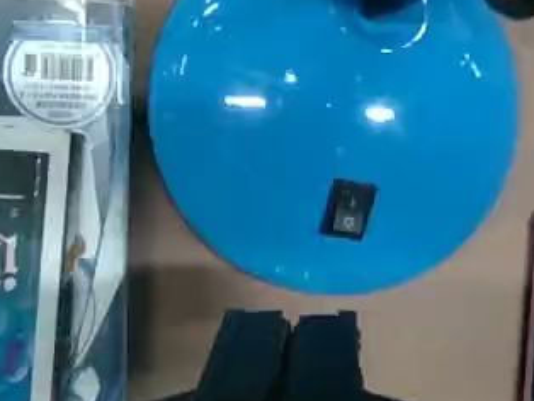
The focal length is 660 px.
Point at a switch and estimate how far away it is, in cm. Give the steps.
Pixel: (351, 199)
Edge pixels: (342, 236), (355, 182)
Size in the image = sqrt((355 - 342)^2 + (236 - 182)^2) = 56 px
Real size: about 1.8 cm
Distance = focal length * real size / size in the image = 660 * 1.8 / 56 = 21.2 cm
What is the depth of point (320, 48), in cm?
23.6
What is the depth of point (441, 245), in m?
0.248
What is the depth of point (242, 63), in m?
0.230
